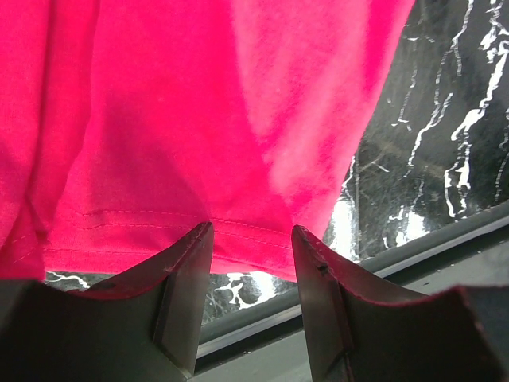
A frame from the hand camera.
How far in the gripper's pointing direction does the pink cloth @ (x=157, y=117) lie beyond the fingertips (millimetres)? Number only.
22
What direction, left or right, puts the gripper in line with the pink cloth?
left
